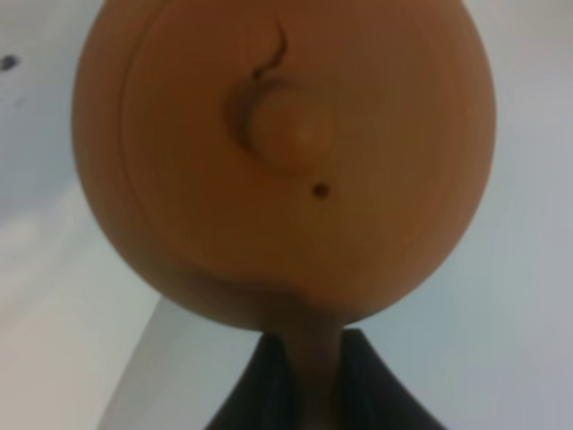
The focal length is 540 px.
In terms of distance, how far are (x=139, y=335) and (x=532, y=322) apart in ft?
0.952

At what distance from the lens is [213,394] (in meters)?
0.447

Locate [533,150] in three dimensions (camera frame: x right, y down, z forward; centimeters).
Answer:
(15.8, -4.3, 34.6)

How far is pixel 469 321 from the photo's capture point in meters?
0.392

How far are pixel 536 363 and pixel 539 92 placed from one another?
18.7cm

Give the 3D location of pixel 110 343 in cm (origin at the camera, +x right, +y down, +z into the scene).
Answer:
(-12.9, 9.2, 40.2)

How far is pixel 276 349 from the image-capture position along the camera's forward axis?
10.5cm

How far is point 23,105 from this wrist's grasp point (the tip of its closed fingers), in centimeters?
19.4

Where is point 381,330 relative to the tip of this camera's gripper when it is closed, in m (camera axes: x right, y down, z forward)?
(0.068, 0.052, 0.284)

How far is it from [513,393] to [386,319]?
0.105 metres

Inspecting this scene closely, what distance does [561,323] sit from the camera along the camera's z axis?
371mm

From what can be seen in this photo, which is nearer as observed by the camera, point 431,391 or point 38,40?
point 38,40

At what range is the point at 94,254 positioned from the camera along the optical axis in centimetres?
34.7

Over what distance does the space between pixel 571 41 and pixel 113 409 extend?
0.405 meters

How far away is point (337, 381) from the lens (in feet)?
0.346

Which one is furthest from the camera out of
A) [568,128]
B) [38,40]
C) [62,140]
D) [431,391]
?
[431,391]

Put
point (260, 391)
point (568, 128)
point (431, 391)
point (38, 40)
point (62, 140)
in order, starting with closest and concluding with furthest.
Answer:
point (260, 391)
point (38, 40)
point (62, 140)
point (568, 128)
point (431, 391)

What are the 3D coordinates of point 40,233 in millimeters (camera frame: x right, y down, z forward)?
(-134, 8, 299)

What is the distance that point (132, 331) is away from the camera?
41.6 centimetres

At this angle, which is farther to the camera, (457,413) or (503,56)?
(457,413)

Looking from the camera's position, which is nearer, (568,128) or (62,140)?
(62,140)

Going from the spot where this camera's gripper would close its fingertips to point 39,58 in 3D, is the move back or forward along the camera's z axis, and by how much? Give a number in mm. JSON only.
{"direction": "forward", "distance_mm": 114}

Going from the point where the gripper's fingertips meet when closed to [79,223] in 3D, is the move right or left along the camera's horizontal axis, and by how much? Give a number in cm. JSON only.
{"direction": "left", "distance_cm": 12.7}

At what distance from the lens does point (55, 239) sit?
0.312 m

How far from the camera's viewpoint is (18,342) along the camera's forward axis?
1.072ft

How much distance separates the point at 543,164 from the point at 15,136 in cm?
30.4

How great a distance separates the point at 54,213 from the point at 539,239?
0.303 m
